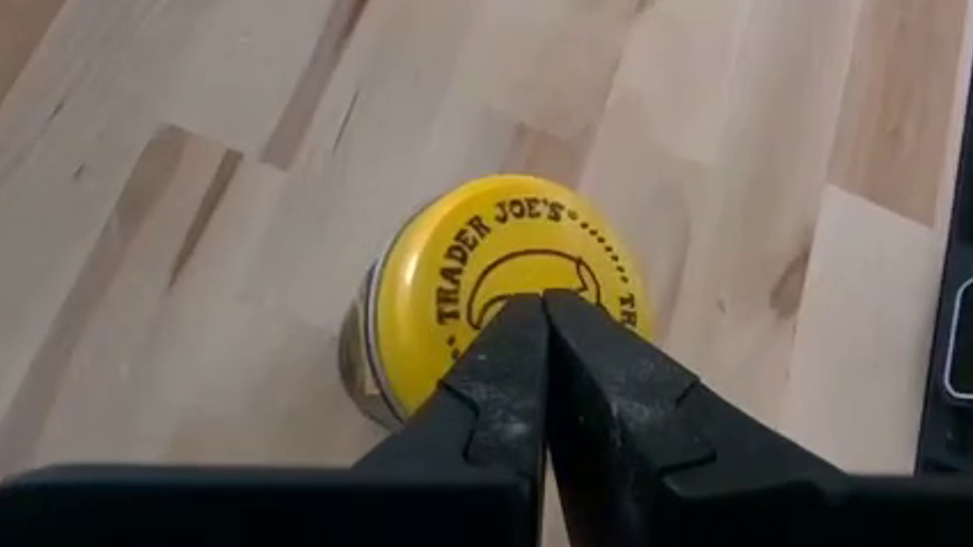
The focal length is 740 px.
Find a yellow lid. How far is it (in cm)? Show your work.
Position in the image: (513, 236)
Edge pixels: (368, 321), (619, 241)
Span in the image = sqrt((619 - 368)^2 + (321 - 241)^2) = 263 px
Physical span: about 4.5 cm
Depth = focal length * physical span / span in the image = 740 * 4.5 / 263 = 12.7 cm
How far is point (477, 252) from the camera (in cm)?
12.0
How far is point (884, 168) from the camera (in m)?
0.28
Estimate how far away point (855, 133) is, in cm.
28.0
